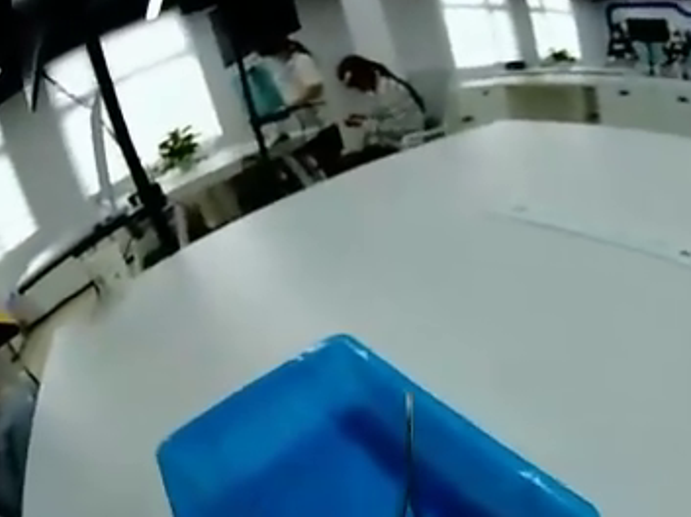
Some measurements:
If I'm looking through this camera, how far away is the surface at x=627, y=230?
A) 22 centimeters
B) 34 centimeters
B
What's the camera depth reading for the surface at x=680, y=416?
A) 4 centimeters
B) 8 centimeters
C) 15 centimeters
D) 31 centimeters
C
How far from the surface at x=584, y=187 is the blue container near x=341, y=463?
A) 111 centimeters
B) 170 centimeters
C) 72 centimeters
D) 47 centimeters
D
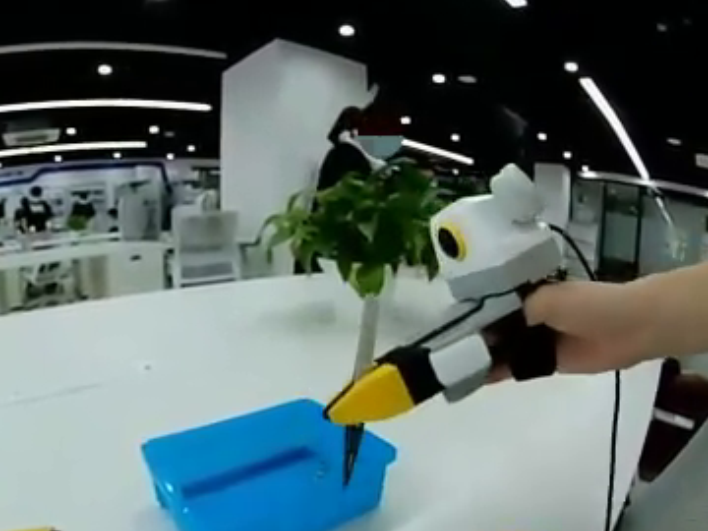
If I'm looking through this camera, how far away is the surface at x=333, y=71?
A) 644 centimeters
B) 351 centimeters
C) 191 centimeters
B
What's the camera depth reading for the surface at x=166, y=429?
A) 22 centimeters
B) 65 centimeters
C) 38 centimeters
C
How far from the surface at x=455, y=394 is the surface at x=266, y=101?
A) 546 centimeters
B) 351 centimeters
C) 146 centimeters
D) 226 centimeters
B
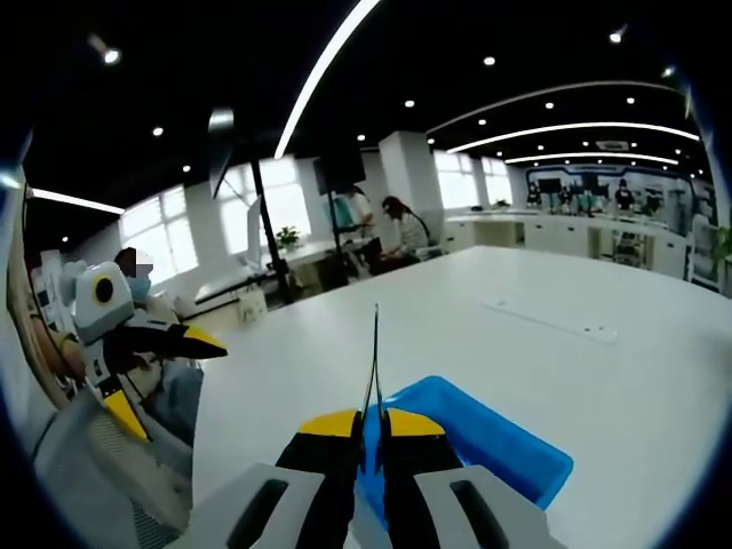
If I'm looking through this camera, how far away is the surface at x=544, y=128?
A) 2236 centimeters
B) 1118 centimeters
C) 559 centimeters
D) 280 centimeters
D
What's the camera depth reading for the surface at x=414, y=245?
A) 135 centimeters
B) 217 centimeters
B
How far from the surface at x=544, y=128 is the surface at x=414, y=245?
A) 396 centimeters
B) 85 centimeters
C) 183 centimeters
A
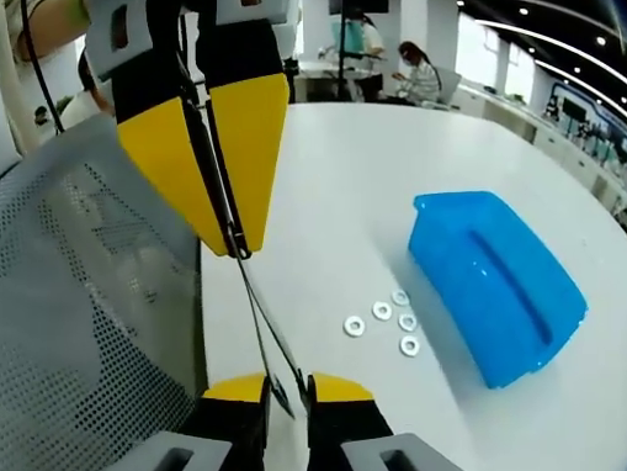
If I'm looking through this camera, how far away is the surface at x=227, y=252?
A) 2 centimeters
B) 4 centimeters
C) 7 centimeters
C
What's the camera depth reading for the surface at x=206, y=154?
A) 7 centimeters
B) 11 centimeters
A
How far from the surface at x=104, y=403 is the blue container near x=493, y=290?
A) 103 centimeters
B) 27 centimeters
C) 53 centimeters
D) 14 centimeters
B
